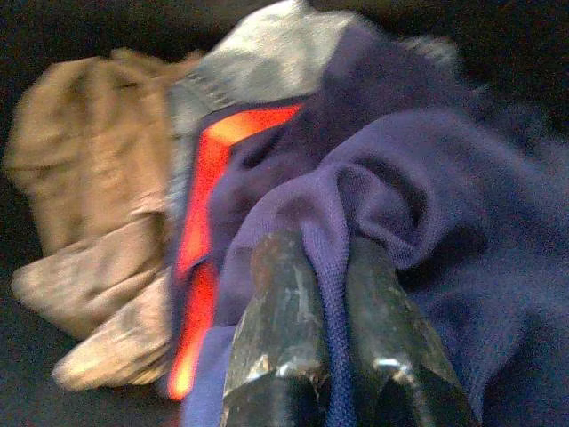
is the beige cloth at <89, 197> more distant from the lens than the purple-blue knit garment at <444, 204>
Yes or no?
yes
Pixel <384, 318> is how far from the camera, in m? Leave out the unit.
0.062
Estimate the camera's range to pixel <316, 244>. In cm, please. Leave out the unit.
7.9
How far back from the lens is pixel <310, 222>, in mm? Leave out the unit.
84
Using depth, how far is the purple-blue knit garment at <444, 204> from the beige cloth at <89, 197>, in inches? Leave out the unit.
6.1
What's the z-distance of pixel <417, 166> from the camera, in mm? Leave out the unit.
102
